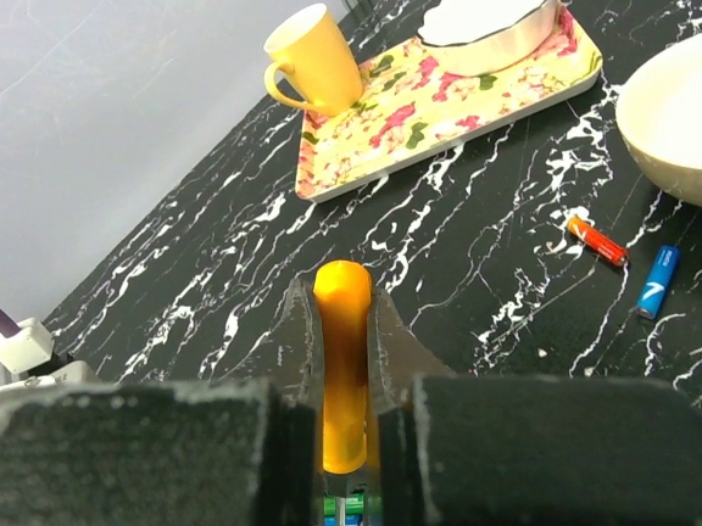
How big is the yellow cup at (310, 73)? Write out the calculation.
Real size ≈ 11.4 cm
Opposite edges: (284, 21), (331, 115)
Apparent size = sqrt((331 - 284)^2 + (115 - 21)^2) = 105 px
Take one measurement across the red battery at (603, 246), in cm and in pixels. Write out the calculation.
Real size ≈ 4.2 cm
Opposite edges: (569, 222), (625, 261)
Apparent size = sqrt((625 - 569)^2 + (261 - 222)^2) = 68 px
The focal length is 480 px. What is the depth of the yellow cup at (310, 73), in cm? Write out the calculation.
Distance from the camera = focal length * real size / apparent size = 480 * 11.4 / 105 = 52.1 cm
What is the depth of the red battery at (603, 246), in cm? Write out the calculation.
Distance from the camera = focal length * real size / apparent size = 480 * 4.2 / 68 = 29.6 cm
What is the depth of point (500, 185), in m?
0.372
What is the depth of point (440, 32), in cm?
48.3
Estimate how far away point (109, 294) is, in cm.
57.9
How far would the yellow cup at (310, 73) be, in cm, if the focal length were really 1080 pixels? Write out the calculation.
Distance from the camera = focal length * real size / apparent size = 1080 * 11.4 / 105 = 117.3 cm
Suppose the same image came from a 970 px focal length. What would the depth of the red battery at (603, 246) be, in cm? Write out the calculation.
Distance from the camera = focal length * real size / apparent size = 970 * 4.2 / 68 = 59.9 cm
